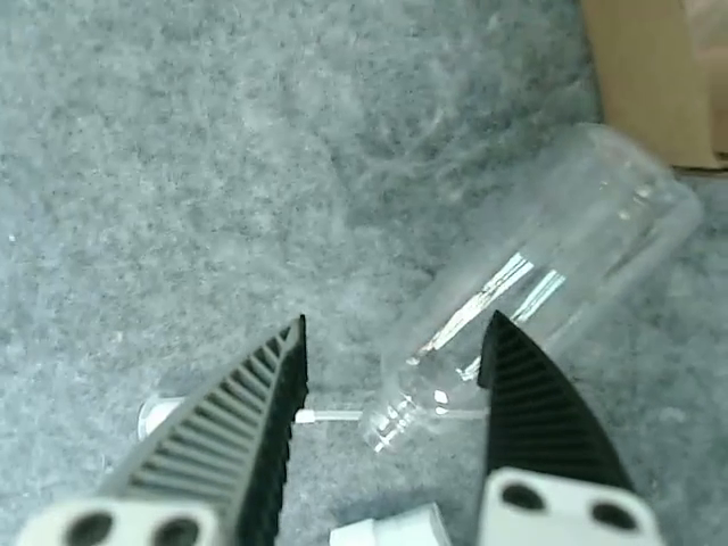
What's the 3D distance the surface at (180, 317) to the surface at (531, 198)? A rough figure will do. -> around 0.12 metres
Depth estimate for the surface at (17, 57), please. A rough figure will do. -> around 0.16 metres
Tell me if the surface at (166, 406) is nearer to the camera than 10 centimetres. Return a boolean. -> false
